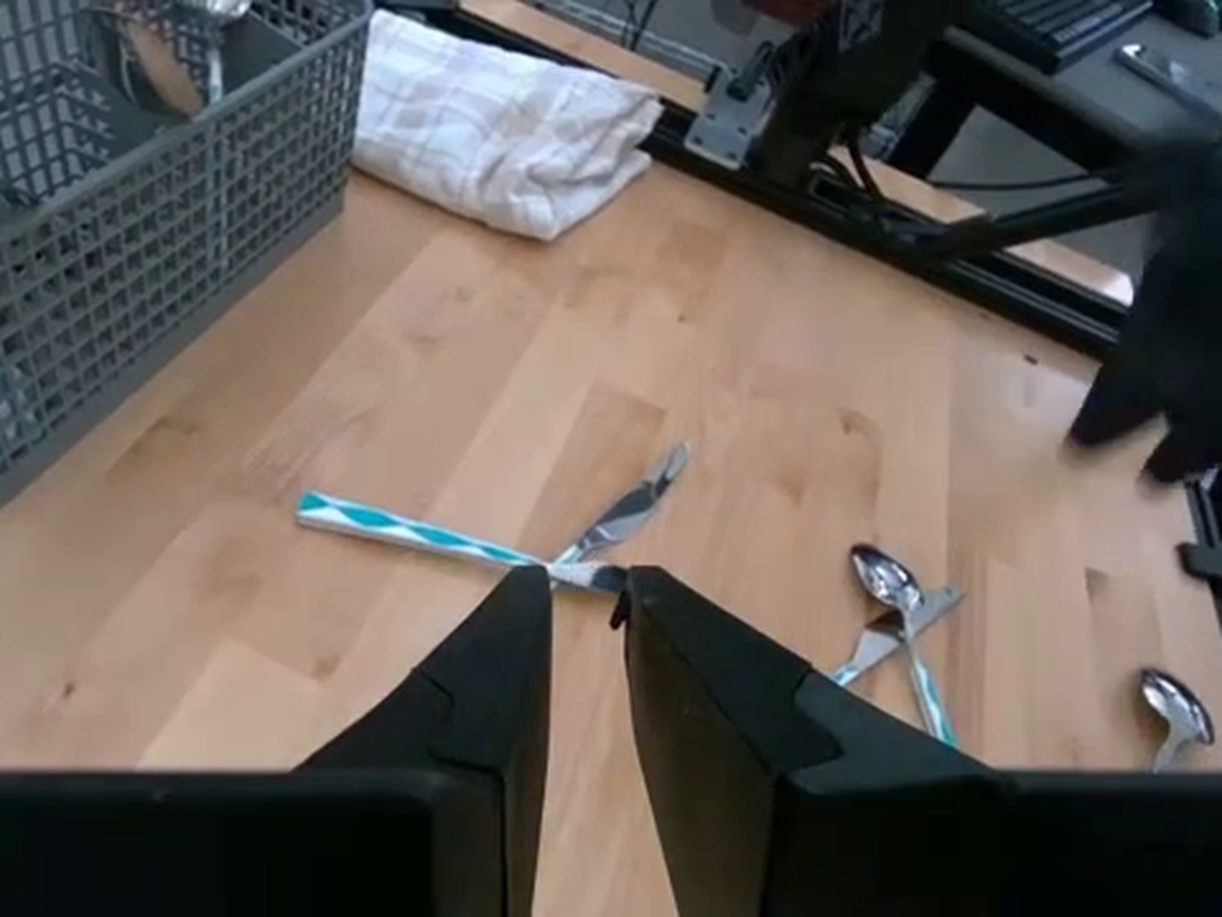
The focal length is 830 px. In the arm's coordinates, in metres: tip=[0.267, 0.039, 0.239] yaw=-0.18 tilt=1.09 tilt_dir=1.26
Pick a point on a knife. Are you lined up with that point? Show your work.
Knife: at (882, 635)
Going straight down, the gripper lands: below the image
Gap right in the image ≈ 0.249 m
Gap up in the image ≈ 0.166 m
Image right, in the arm's axes = (cos(yaw), sin(yaw)) = (cos(-0.18), sin(-0.18)) = (0.984, -0.179)
Image up, in the arm's axes = (-sin(yaw), cos(yaw)) = (0.179, 0.984)
Move = gap right · image right + gap up · image up = 0.249 · (0.984, -0.179) + 0.166 · (0.179, 0.984) = (0.275, 0.119) m
New position = tip + move = (0.267, 0.039) + (0.275, 0.119) = (0.542, 0.158) m
Length of the move = √(0.275² + 0.119²) = 0.300 m
Lined up (within 0.02 m)? 0.300 ≥ 0.02, so no
